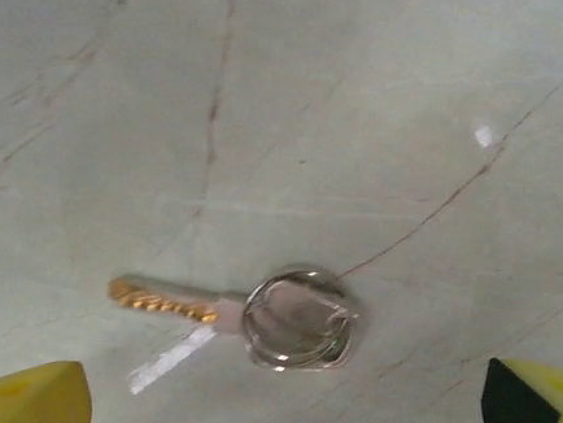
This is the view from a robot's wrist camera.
the point at (339, 321) depth estimate - 0.110 metres
straight-line distance the point at (430, 343) to the point at (286, 354) - 0.032 metres
camera depth of the point at (286, 354) - 0.113 metres
viewer distance to the point at (411, 327) - 0.111 metres
camera range to the point at (550, 175) - 0.098 metres
the point at (104, 230) camera distance - 0.101 metres
